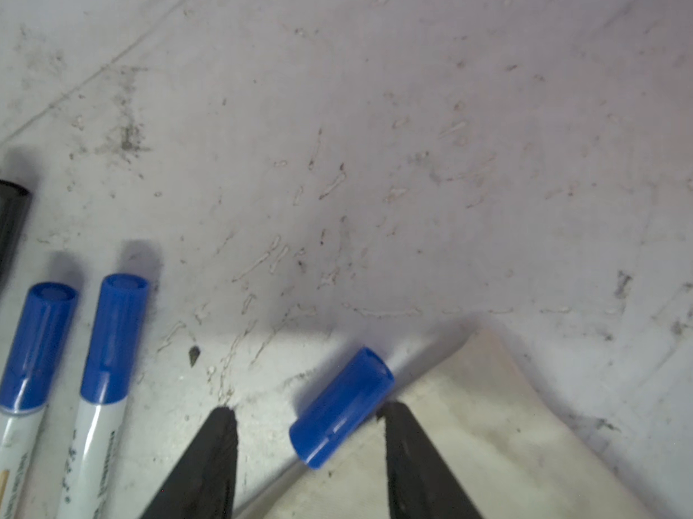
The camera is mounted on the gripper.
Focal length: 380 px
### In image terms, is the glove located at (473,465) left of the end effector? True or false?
False

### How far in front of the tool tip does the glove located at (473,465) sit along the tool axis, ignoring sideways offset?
Around 0.9 cm

